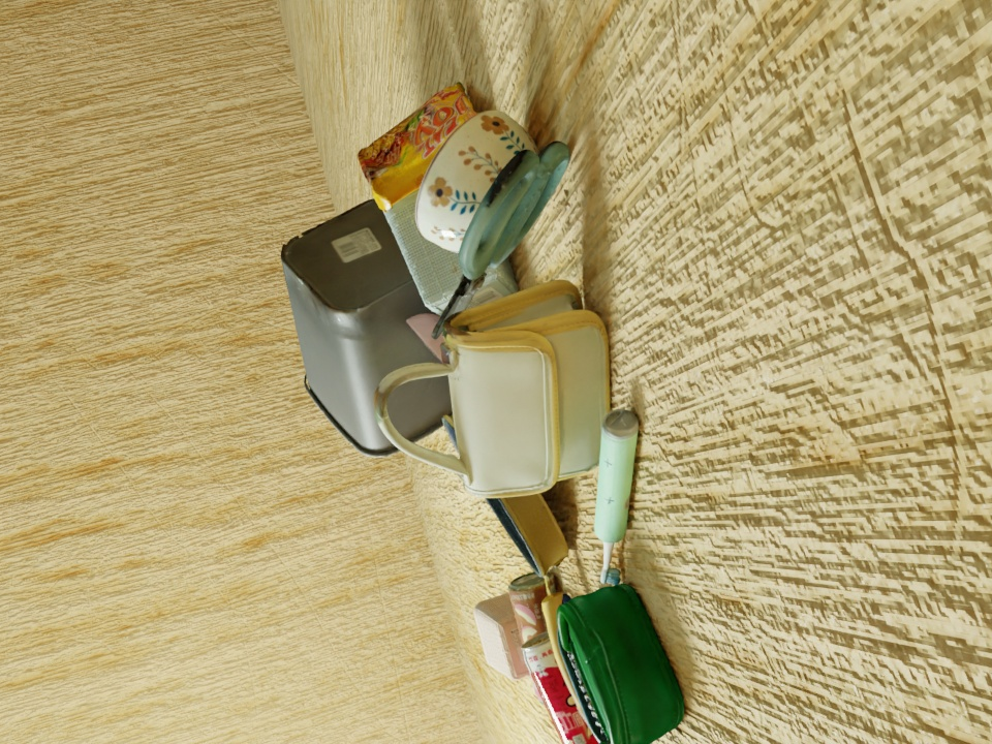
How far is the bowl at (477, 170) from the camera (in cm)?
72.4
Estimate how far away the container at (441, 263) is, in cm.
90.5
